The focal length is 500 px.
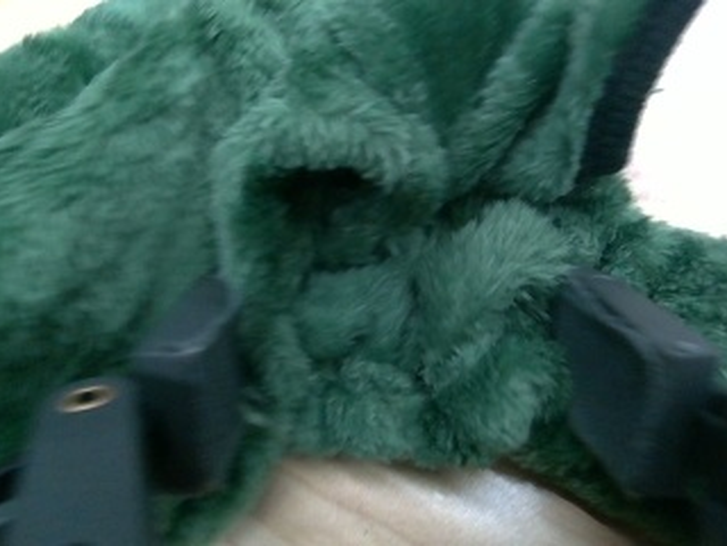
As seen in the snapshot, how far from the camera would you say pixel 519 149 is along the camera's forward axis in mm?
87

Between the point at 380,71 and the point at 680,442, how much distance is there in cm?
7.1

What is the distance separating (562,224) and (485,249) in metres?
0.02

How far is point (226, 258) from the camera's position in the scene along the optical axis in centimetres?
8.3

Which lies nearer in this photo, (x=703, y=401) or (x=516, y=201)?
(x=703, y=401)

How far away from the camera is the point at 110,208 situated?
0.264 feet

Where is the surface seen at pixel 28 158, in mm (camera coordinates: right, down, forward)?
(-54, -18, 79)

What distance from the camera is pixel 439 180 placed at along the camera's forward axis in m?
0.09

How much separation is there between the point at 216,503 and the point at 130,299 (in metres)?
0.04

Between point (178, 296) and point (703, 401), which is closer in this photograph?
point (703, 401)

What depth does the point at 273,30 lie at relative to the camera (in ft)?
0.27

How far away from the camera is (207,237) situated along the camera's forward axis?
8.9 cm

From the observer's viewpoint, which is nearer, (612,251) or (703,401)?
(703,401)

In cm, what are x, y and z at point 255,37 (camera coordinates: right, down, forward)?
(-1.8, -3.9, 8.1)

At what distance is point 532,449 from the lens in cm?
8.3

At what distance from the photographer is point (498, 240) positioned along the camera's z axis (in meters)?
0.09

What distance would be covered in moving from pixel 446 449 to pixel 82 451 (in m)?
0.05

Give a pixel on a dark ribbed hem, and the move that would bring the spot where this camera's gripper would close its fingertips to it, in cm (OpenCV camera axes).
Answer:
[625, 96], offset (3.4, -3.5, -3.3)

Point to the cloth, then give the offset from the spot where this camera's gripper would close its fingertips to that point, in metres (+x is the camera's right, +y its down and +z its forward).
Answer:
(382, 317), offset (-0.005, 0.002, -0.020)
